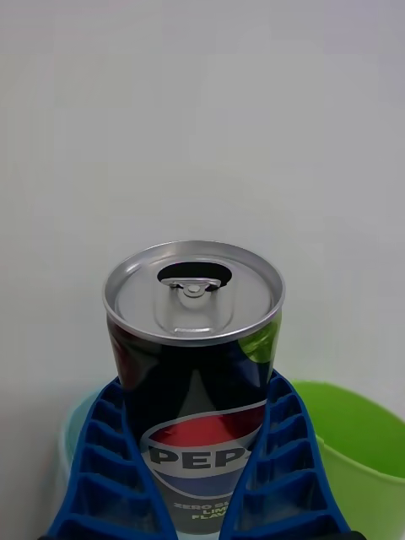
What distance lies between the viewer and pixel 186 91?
0.285 meters

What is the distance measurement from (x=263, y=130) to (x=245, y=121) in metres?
0.021

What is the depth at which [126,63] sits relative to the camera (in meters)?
0.263

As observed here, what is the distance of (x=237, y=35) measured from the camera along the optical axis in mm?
292

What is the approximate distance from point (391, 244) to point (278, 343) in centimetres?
19.5

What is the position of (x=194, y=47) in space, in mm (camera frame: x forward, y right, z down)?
(281, -6, -192)

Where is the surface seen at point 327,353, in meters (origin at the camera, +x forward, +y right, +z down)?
(0.438, 0.168, 0.109)

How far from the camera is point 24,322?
0.282 m

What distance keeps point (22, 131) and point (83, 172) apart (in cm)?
5.0

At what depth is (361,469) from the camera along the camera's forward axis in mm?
292

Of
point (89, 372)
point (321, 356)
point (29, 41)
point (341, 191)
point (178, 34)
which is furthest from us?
point (321, 356)

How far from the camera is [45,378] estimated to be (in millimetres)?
303

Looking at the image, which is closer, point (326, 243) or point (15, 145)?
point (15, 145)

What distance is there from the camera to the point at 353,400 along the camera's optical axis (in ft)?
1.408

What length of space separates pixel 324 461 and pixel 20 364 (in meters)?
0.292

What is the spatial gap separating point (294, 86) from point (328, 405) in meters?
0.381

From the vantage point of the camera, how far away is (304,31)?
1.031 ft

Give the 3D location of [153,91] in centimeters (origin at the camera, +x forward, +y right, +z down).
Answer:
(27.5, -4.0, -15.0)

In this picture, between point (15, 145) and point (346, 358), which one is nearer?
point (15, 145)

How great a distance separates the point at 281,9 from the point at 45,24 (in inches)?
8.10

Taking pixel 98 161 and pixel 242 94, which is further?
pixel 242 94

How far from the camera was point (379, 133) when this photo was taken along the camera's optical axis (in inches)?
14.65

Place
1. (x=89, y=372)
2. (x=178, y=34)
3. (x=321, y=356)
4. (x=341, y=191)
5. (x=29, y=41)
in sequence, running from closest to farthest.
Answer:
(x=29, y=41) < (x=178, y=34) < (x=89, y=372) < (x=341, y=191) < (x=321, y=356)
